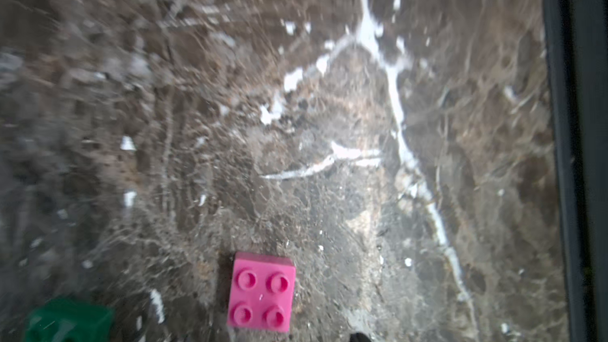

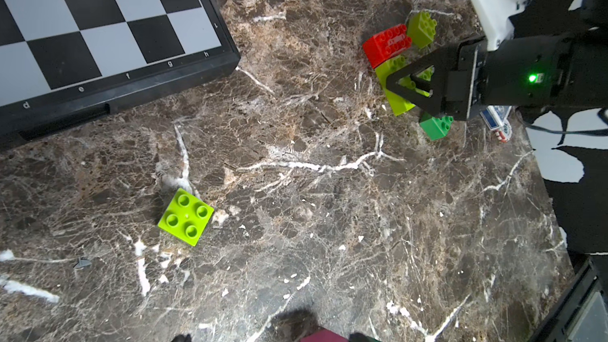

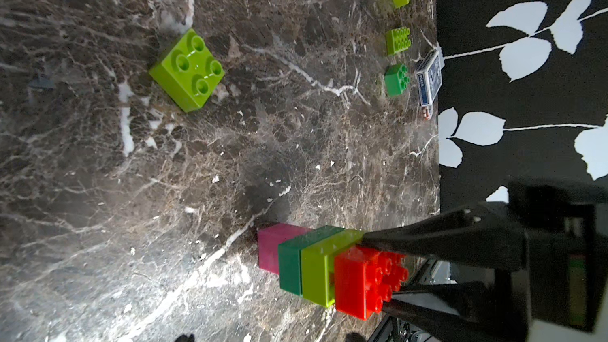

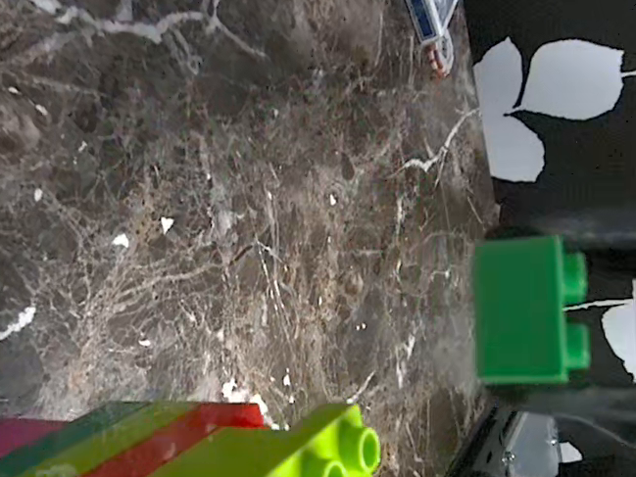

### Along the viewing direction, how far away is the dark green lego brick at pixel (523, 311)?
15.3 cm

